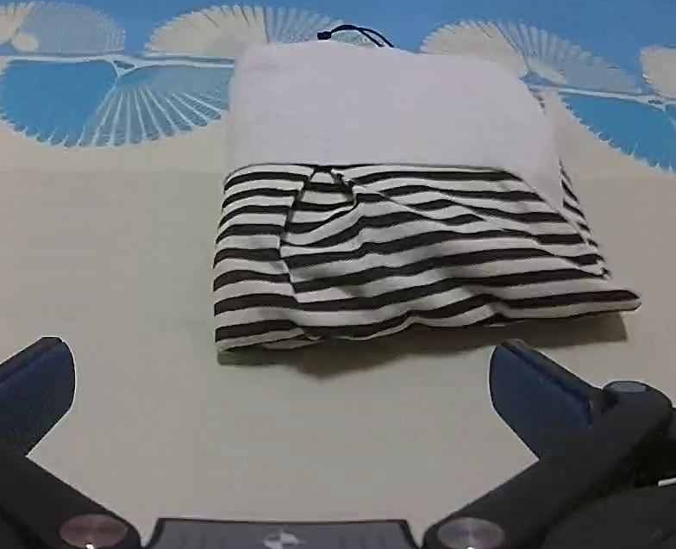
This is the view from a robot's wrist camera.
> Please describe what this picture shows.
Seen from just behind a gripper with two dark blue finger pads, a folded piece of striped and plain white cloth with a thin black cord at its far end rests on a cream surface with a blue fan-like pattern.
> Looking at this photo, what's the depth of pixel (195, 12)?
71.3 centimetres
> What's the distance from my viewpoint to the folded garment at (415, 202)?
39.3 centimetres
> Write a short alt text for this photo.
A folded white and black-striped garment lies on a pale surface in front of a gripper's open jaws.
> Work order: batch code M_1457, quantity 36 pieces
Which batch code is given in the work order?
M_1457
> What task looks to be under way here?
The gripper seems to be folding or handling a piece of clothing.
